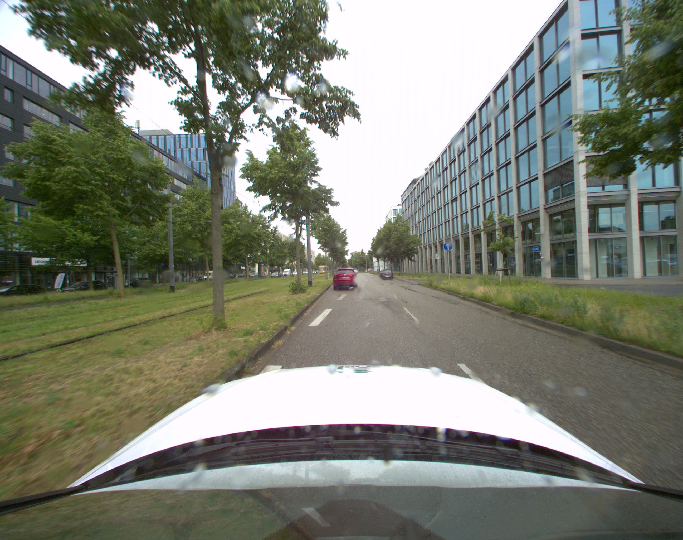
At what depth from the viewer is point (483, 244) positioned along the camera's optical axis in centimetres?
3770

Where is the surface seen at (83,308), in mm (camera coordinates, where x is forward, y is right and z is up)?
(12184, -12550, -1860)

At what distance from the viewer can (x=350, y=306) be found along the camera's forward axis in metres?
10.6

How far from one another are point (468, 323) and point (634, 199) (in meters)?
26.5

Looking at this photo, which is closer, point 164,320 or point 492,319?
point 492,319

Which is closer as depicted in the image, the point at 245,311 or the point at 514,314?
the point at 514,314

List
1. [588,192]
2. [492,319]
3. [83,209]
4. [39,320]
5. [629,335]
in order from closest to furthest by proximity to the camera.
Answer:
[629,335] → [492,319] → [39,320] → [83,209] → [588,192]

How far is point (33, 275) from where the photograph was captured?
35.9m

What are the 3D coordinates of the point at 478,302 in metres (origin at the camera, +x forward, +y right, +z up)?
(10.32, 5.36, -1.34)

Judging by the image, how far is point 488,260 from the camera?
123 ft

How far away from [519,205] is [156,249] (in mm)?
44896

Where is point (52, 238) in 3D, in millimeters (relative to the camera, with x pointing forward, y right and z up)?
(22083, -25374, 2541)

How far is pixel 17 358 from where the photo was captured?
4.56m

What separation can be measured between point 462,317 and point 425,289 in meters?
10.3

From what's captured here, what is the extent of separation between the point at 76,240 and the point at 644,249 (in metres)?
50.3

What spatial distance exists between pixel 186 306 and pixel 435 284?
48.5 ft

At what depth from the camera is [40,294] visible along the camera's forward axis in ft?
71.0

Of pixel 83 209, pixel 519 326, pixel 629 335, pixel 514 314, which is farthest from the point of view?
pixel 83 209

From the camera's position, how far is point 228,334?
5.39m

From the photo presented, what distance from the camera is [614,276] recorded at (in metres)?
23.3

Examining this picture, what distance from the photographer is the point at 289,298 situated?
11.3m

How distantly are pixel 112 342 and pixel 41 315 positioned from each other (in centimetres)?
880

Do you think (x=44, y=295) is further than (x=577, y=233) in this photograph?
No
